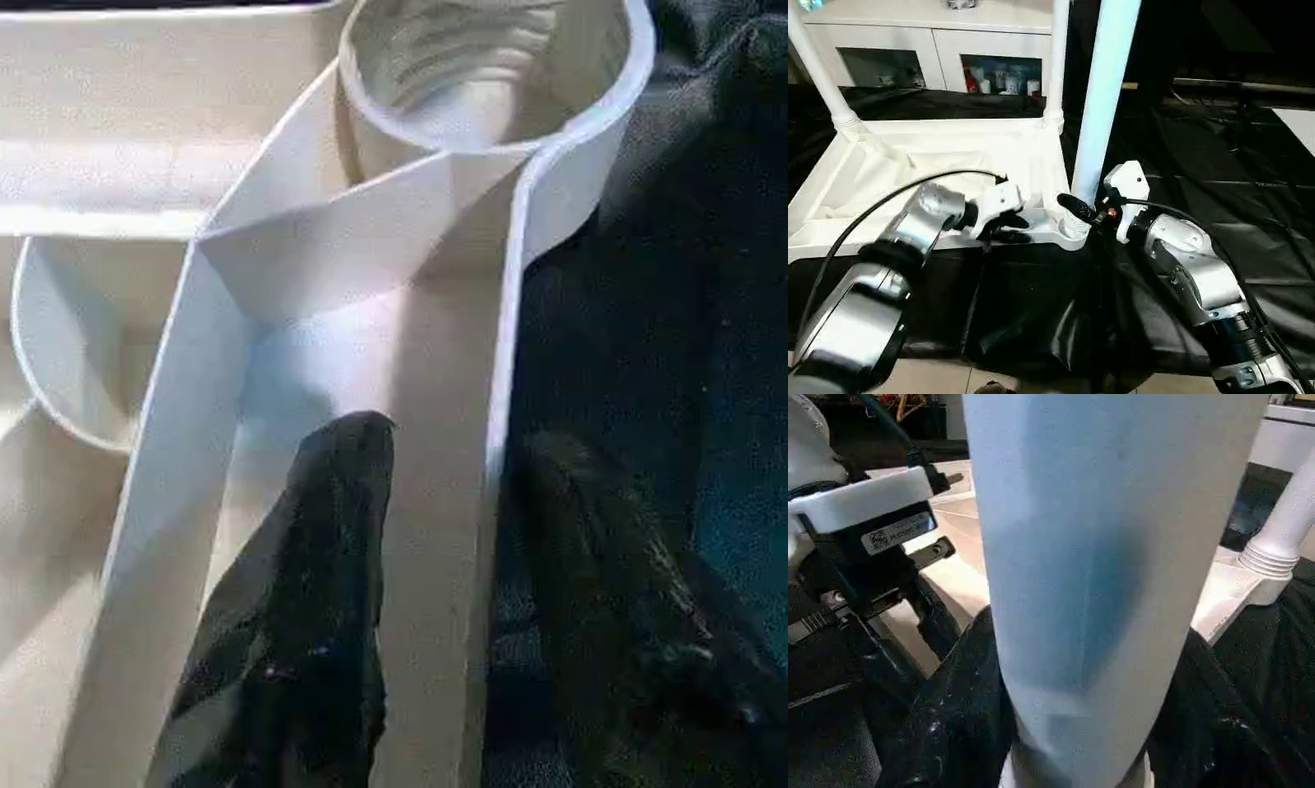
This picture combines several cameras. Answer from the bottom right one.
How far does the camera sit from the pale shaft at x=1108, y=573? Approx. 1.9 inches
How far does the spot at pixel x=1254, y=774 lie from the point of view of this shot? Approx. 2.2 inches
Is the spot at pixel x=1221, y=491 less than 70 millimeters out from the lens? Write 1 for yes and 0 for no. 1
